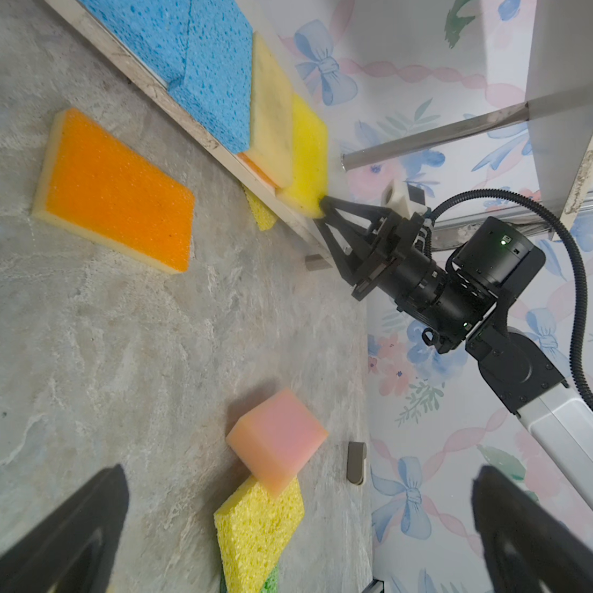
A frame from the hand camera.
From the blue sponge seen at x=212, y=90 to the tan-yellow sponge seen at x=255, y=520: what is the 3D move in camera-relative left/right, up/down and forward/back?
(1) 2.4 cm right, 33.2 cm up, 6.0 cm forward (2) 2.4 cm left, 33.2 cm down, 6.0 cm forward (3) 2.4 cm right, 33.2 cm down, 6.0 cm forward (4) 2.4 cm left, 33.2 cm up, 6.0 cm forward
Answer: 3
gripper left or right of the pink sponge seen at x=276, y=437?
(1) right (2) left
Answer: 1
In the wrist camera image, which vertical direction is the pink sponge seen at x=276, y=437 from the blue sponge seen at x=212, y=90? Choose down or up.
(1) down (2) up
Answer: 1
